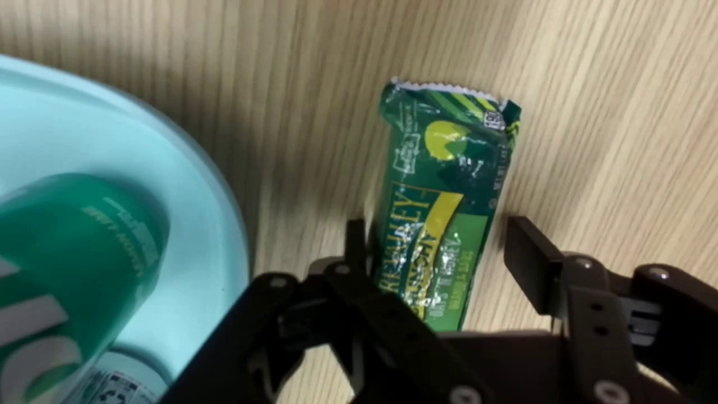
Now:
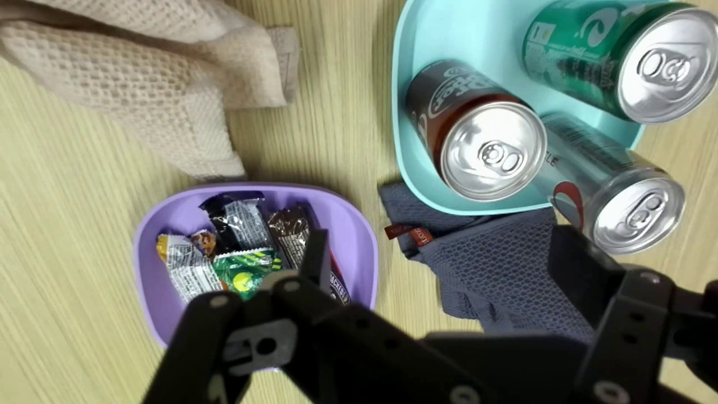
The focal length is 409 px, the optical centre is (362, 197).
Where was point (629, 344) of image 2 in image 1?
on the gripper
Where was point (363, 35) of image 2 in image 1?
out of view
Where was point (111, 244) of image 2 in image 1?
out of view
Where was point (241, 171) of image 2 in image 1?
out of view
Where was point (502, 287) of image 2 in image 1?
out of view
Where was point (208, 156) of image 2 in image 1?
out of view
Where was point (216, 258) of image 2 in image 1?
out of view
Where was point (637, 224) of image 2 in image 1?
out of view
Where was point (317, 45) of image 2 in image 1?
out of view
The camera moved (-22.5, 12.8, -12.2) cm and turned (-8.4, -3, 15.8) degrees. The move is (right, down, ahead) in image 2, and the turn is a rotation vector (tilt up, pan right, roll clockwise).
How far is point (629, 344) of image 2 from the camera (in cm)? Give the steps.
In image 1: it moves with the camera, so can't triangulate
Depth by eye: about 8.1 cm
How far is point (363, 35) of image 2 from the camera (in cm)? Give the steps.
In image 1: out of view, so can't triangulate
Depth by eye: about 27.6 cm
